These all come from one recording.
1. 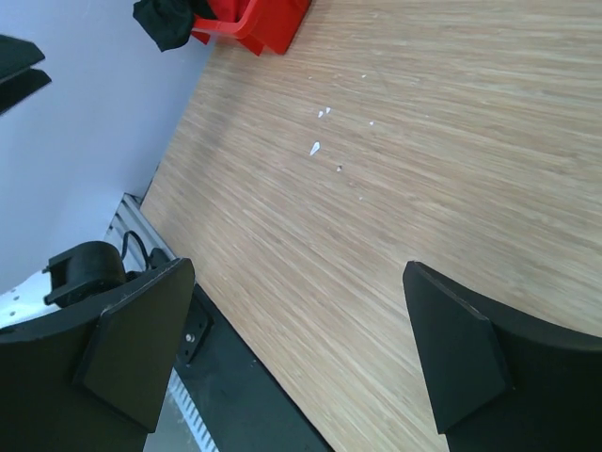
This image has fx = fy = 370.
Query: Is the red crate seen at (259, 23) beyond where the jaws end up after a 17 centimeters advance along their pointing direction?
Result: yes
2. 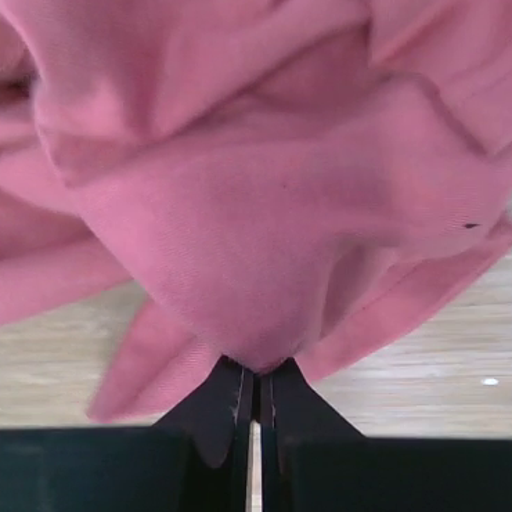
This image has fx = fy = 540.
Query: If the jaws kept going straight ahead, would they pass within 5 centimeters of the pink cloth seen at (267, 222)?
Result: yes
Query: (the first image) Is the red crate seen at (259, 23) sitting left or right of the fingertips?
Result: left
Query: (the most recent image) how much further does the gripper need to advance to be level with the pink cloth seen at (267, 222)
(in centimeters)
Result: 2.1
